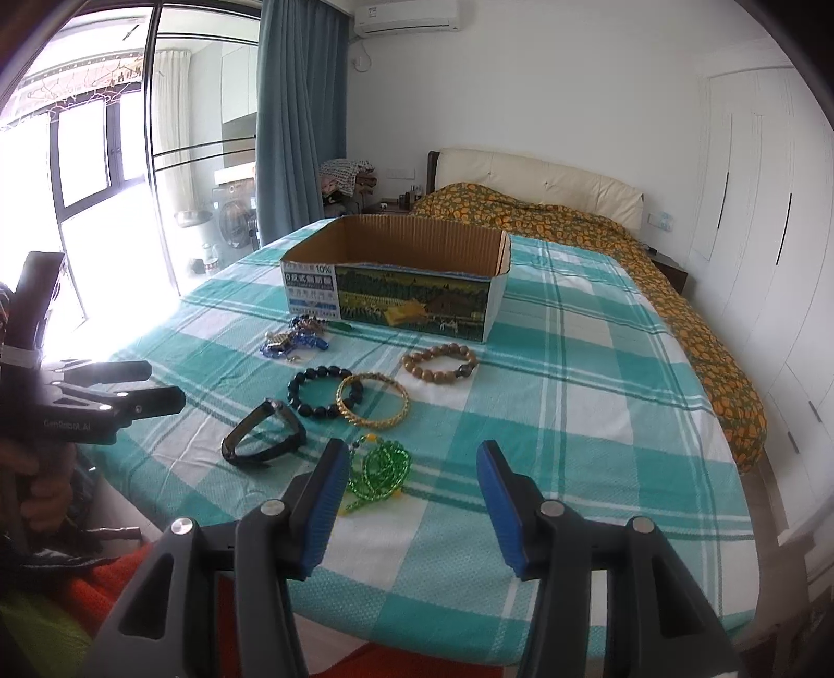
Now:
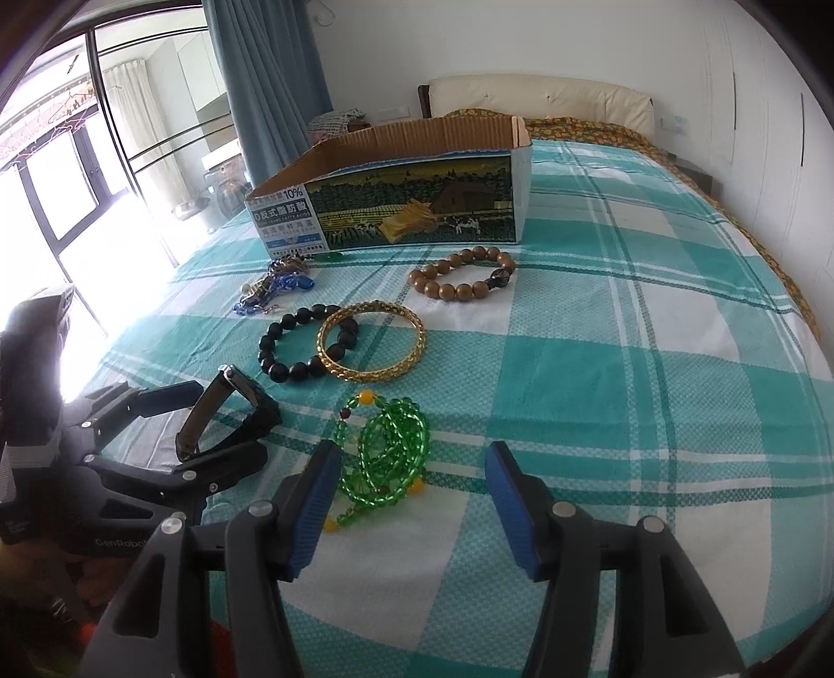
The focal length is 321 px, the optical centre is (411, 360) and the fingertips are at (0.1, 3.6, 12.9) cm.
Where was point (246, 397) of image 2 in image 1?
[289, 424]
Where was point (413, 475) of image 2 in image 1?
[395, 487]
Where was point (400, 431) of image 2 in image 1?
[391, 459]
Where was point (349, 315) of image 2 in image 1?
[358, 379]
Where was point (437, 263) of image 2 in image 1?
[422, 351]
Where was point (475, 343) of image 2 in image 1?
[441, 414]
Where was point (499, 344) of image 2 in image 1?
[456, 416]
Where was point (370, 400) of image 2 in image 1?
[373, 439]
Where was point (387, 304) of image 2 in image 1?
[385, 376]
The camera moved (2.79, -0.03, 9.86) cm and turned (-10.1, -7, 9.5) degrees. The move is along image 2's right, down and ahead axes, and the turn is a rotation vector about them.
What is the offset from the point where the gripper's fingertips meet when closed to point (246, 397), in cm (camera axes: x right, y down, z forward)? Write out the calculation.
Same point in image 1: (289, 424)
Lens distortion: large, but it mostly cancels out here
Corrected for the turn = (289, 424) rotated by (10.1, 7, -9.5) degrees = (341, 380)
Parallax in x = 341 - 246 = 95 px
Pixels from centre = 341 - 411 = -70 px
Depth = (focal length * move right - pixels from centre * move ahead) / parallax = (321 * 2.79 - (-70) * 9.86) / 95 = (895.59 - (-690.2)) / 95 = 1585.79 / 95 = 16.7 cm
Right of the camera: about -9.5 cm
Down from the camera: about 2.1 cm
From the fingertips = (right, down, depth) - fingertips = (-9.5, 2.1, 16.7) - (0.1, 3.6, 12.9) = (-9.6, -1.5, 3.8) cm
Would the fingertips close on that exact spot? no
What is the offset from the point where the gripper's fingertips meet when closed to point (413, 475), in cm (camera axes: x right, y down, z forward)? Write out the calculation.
Same point in image 1: (395, 487)
Lens distortion: too large to triangulate
Estimated depth: about 12.2 cm
Right of the camera: about 0.1 cm
Down from the camera: about 4.6 cm
From the fingertips = (right, down, depth) - fingertips = (0.1, 4.6, 12.2) - (0.1, 3.6, 12.9) = (0.0, 1.0, -0.7) cm
Would the fingertips close on that exact spot? yes
